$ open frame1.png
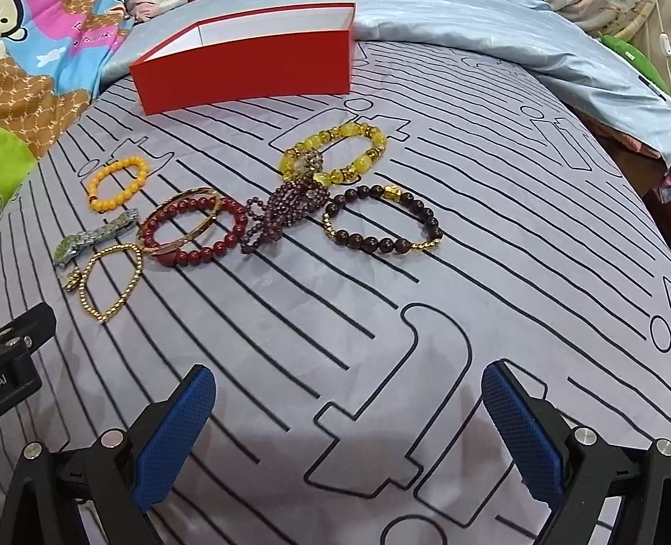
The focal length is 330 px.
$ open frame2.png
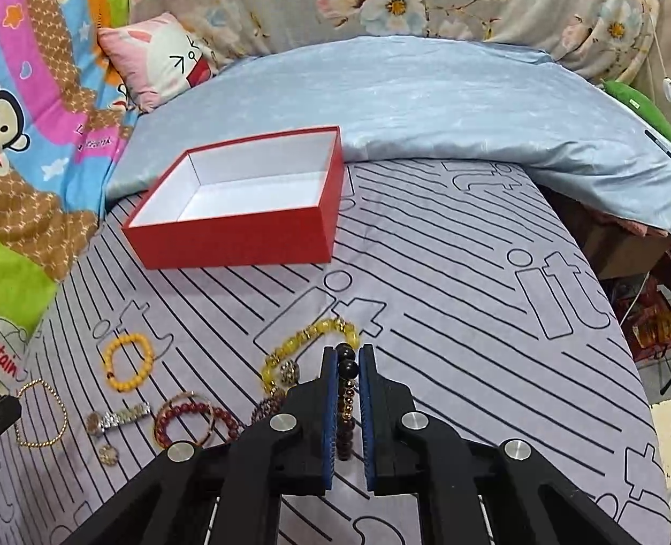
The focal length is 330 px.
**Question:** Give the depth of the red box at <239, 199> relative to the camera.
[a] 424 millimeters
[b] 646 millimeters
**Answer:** a

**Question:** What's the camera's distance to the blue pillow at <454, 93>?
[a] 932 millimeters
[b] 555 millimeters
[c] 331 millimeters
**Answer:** b

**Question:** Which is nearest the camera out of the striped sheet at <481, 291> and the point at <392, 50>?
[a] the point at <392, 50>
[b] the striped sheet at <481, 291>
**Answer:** b

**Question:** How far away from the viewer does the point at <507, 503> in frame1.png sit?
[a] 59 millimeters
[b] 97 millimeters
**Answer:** b

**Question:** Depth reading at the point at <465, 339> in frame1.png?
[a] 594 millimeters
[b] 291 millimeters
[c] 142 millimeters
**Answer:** c

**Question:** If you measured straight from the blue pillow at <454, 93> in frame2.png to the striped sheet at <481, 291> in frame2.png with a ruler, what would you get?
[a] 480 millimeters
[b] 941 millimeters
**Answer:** a

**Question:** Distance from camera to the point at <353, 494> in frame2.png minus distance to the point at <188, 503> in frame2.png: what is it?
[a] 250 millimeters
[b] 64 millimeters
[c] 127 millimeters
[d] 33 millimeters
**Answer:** c

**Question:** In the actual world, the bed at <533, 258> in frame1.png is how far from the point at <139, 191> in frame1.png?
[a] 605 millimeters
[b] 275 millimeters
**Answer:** b

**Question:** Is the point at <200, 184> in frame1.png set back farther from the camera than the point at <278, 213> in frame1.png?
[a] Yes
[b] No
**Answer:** a

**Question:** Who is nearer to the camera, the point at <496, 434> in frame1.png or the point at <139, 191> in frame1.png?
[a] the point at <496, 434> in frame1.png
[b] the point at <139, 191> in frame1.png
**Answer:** a

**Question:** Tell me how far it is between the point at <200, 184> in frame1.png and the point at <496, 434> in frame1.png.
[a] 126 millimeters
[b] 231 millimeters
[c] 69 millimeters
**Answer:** b

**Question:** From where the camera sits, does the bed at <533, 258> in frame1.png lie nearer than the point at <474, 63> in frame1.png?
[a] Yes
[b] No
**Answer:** a

